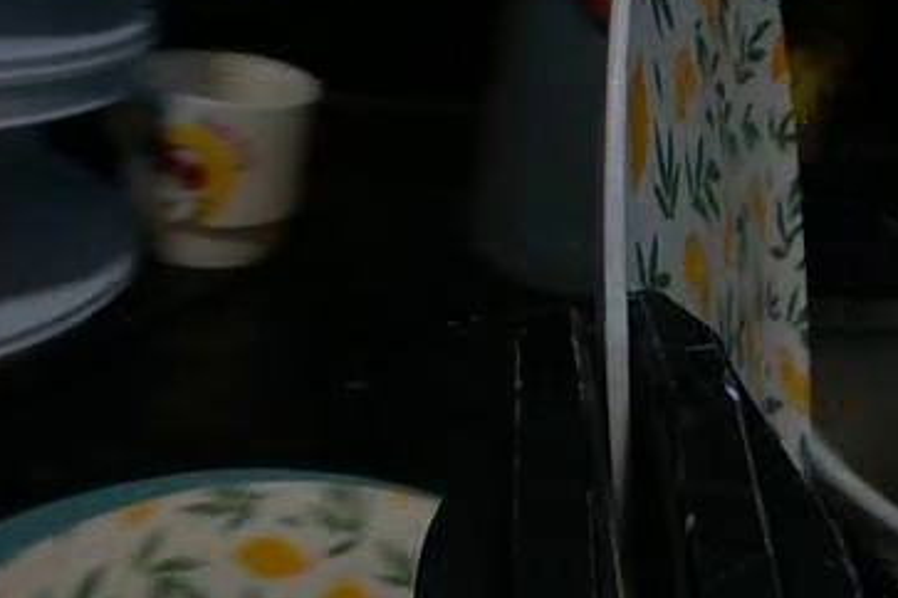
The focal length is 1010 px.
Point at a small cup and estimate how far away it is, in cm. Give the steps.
Position in the image: (218, 156)
Edges: (159, 149), (302, 176)
Size in pixels = sqrt((302 - 159)^2 + (176 - 149)^2) = 146 px
True size: about 6.2 cm
Distance from the camera = focal length * true size / size in pixels = 1010 * 6.2 / 146 = 42.9 cm
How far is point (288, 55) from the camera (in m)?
0.550
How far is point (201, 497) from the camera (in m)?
0.269
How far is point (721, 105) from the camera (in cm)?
19.3
